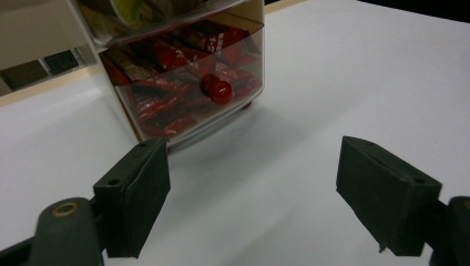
**Question:** Measure the width of the red knob from the image. Use centimeters.
**Answer:** 1.7

**Question:** Estimate the distance from the camera to the red knob. Use centimeters.
**Answer:** 16.7

